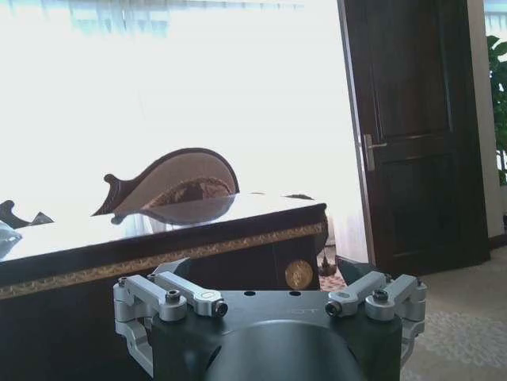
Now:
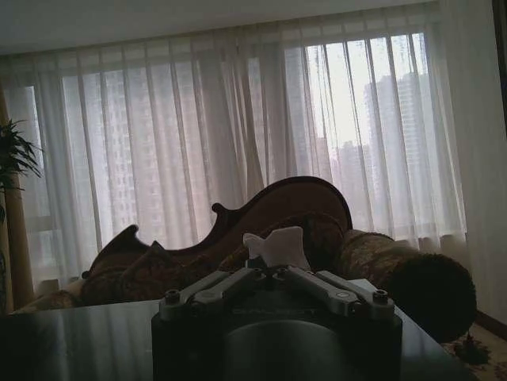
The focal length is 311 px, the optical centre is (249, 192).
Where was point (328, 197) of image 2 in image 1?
[217, 165]
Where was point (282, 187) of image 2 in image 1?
[174, 157]
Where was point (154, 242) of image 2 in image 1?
[39, 213]
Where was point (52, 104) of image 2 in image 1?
out of view
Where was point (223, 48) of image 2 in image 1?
[108, 19]
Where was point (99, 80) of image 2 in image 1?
out of view
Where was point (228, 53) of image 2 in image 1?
[114, 25]
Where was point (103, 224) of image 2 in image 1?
out of view
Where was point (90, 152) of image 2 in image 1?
out of view
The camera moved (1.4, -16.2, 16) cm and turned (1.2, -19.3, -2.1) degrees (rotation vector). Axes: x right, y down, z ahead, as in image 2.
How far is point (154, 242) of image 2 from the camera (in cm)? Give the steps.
Same point in image 1: (39, 213)
Lens distortion: small
Corrected for the turn = (39, 213) rotated by (-1.2, 19.3, 2.1) degrees = (166, 211)
Shift in y = 211 - 242 = -31 px
Pixels from centre = 211 - 192 = 19 px
Depth = (focal length · move down - pixels from centre · move ahead) / shift = (311 · (-16.2) - 19 · 16) / (-31) = (-5038.2 - 304) / (-31) = -5342.2 / (-31) = 172.3 cm
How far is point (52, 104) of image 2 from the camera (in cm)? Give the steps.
Same point in image 1: out of view, so can't triangulate
Depth ≈ 254.3 cm
